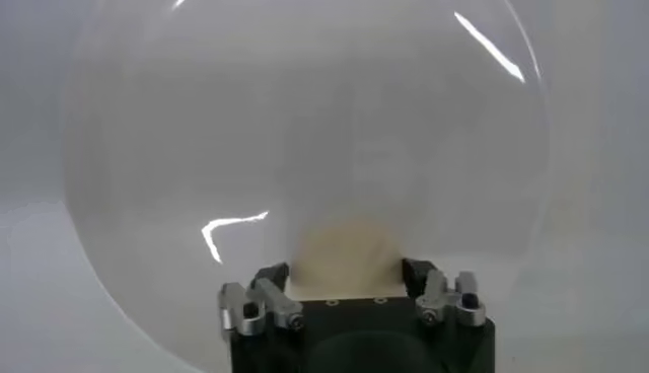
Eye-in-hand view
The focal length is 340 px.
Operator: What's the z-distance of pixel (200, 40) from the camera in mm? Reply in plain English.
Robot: From the viewpoint of this photo, pixel (200, 40) is 212 mm away.
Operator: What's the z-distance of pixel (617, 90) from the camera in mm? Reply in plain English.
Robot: From the viewpoint of this photo, pixel (617, 90) is 248 mm away.
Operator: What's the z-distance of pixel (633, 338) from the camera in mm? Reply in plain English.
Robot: From the viewpoint of this photo, pixel (633, 338) is 275 mm away.
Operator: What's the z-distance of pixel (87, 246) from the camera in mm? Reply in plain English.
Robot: From the viewpoint of this photo, pixel (87, 246) is 218 mm away.
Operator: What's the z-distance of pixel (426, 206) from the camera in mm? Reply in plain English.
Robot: From the viewpoint of this photo, pixel (426, 206) is 239 mm away.
